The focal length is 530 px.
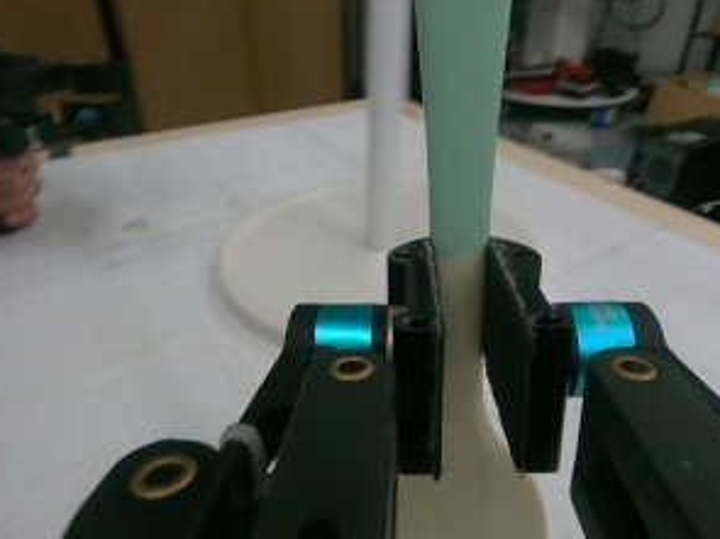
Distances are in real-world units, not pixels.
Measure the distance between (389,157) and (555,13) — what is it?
2952 millimetres

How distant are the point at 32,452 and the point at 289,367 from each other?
0.691 ft

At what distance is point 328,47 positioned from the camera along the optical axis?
6.623 feet

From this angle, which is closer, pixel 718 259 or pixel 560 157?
pixel 718 259

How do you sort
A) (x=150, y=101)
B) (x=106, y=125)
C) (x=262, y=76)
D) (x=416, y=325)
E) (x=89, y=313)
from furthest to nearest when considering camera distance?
(x=262, y=76)
(x=150, y=101)
(x=106, y=125)
(x=89, y=313)
(x=416, y=325)

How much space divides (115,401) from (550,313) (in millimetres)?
239

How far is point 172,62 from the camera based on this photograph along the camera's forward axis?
1.764 m

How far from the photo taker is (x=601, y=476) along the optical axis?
0.223ft

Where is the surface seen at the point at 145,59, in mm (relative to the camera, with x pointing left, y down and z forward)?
(675, -664, 1725)

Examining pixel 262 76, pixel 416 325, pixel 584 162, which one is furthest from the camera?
pixel 584 162

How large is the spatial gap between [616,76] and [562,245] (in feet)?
9.688

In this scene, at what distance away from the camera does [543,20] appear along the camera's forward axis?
9.242 feet

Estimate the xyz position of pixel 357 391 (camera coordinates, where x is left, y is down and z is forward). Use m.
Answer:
(0.000, 0.015, 0.065)

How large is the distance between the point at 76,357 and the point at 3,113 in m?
0.154

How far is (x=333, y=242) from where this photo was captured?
364mm

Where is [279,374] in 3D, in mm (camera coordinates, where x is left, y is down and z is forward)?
(11, 15, 78)

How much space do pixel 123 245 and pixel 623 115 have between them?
10.064 feet

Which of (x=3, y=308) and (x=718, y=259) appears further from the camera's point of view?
(x=718, y=259)

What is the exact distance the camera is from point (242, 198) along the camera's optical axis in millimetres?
450

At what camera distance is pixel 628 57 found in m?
2.841

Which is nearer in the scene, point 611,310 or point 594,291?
point 611,310

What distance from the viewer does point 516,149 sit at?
0.589m

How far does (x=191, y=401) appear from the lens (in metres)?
0.258
